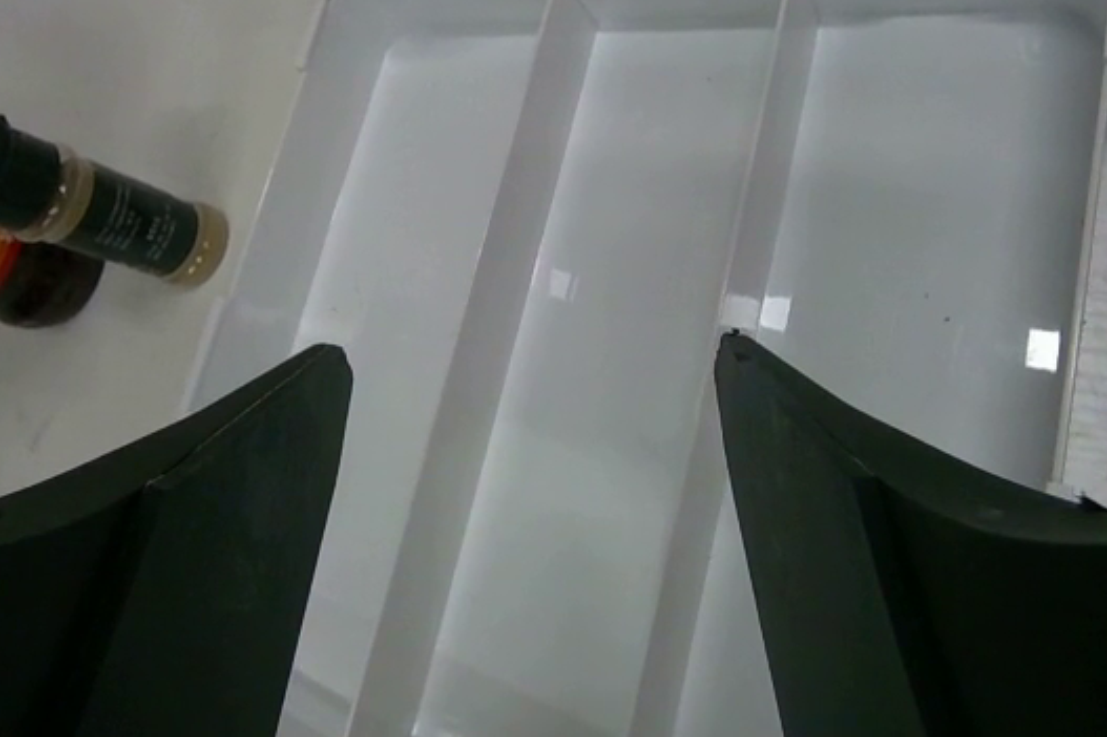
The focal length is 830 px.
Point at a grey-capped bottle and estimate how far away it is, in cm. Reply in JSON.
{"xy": [1, 175], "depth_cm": 29.0}
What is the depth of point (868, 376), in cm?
22.2
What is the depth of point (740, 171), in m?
0.257
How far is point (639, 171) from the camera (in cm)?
27.5
